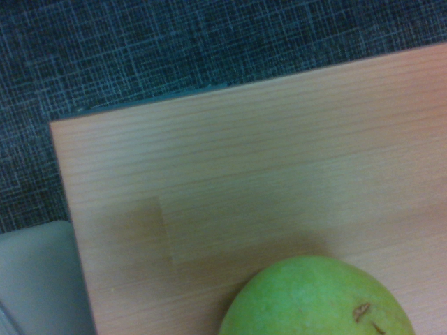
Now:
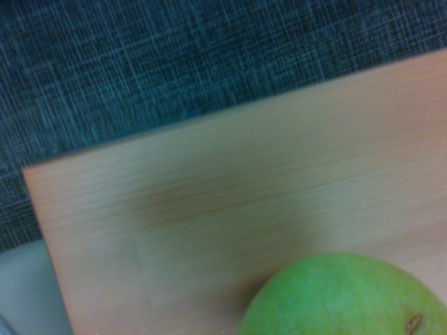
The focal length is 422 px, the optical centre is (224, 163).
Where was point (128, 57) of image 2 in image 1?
[130, 56]
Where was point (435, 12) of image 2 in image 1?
[430, 30]
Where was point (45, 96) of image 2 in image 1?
[45, 89]
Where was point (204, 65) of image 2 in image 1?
[206, 67]
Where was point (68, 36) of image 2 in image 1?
[72, 32]
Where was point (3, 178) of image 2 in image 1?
out of view
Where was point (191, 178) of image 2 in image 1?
[216, 140]
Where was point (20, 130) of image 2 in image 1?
[18, 122]
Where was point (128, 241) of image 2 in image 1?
[151, 199]
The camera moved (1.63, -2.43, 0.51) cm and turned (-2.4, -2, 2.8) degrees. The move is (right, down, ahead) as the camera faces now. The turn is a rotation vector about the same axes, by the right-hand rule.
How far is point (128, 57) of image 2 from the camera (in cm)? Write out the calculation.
In image 1: (130, 56)
Lens distortion: small
Corrected for the turn = (130, 56) rotated by (2.4, 2, -2.8) degrees = (139, 42)
Parallax in y = 42 - 57 = -15 px
Pixels from centre = 42 - 163 = -121 px
Depth = (focal length * move down - pixels from centre * move ahead) / parallax = (422 * (-2.43) - (-121) * 0.51) / (-15) = (-1025.46 - (-61.71)) / (-15) = -963.75 / (-15) = 64.2 cm
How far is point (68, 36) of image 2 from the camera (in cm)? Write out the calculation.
In image 1: (72, 32)
Lens distortion: small
Corrected for the turn = (72, 32) rotated by (2.4, 2, -2.8) degrees = (80, 21)
Parallax in y = 21 - 36 = -15 px
Pixels from centre = 21 - 163 = -142 px
Depth = (focal length * move down - pixels from centre * move ahead) / parallax = (422 * (-2.43) - (-142) * 0.51) / (-15) = (-1025.46 - (-72.42)) / (-15) = -953.04 / (-15) = 63.5 cm
